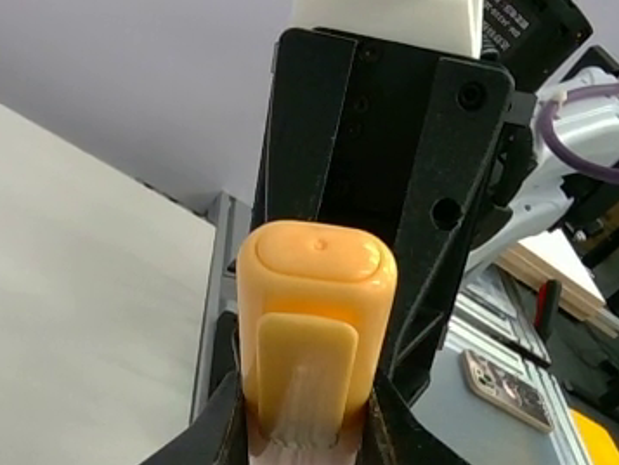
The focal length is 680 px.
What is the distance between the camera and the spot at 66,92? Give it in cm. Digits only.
71.0

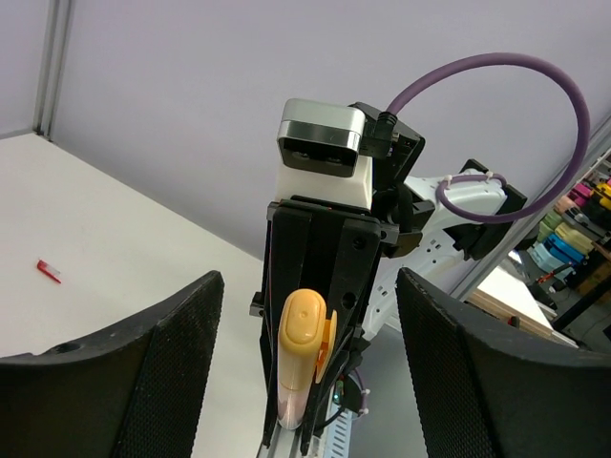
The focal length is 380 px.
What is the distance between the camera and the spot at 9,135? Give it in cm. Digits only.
78.8

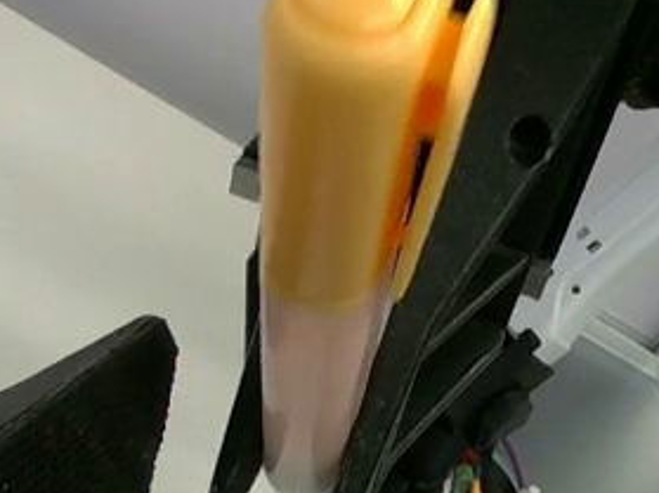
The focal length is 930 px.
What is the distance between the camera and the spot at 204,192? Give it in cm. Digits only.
74.3

